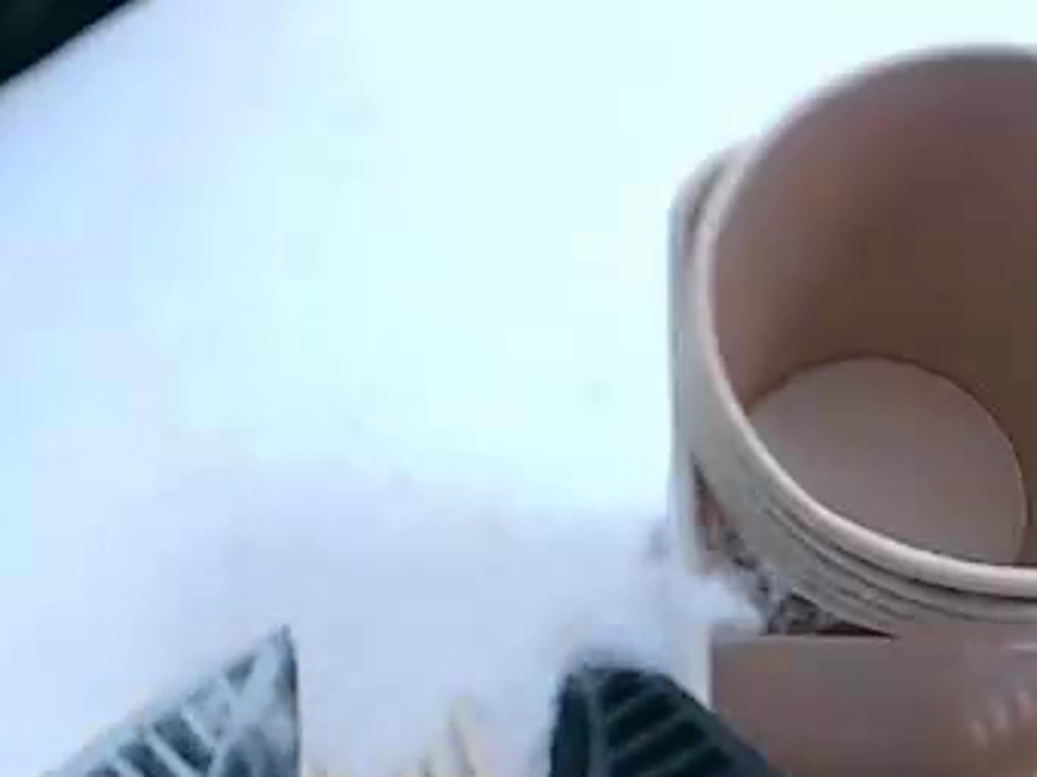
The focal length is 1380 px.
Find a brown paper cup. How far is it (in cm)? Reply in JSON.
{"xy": [1020, 227], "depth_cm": 22.7}
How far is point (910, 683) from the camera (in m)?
0.230
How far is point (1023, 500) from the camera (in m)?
0.267
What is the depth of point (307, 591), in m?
0.339
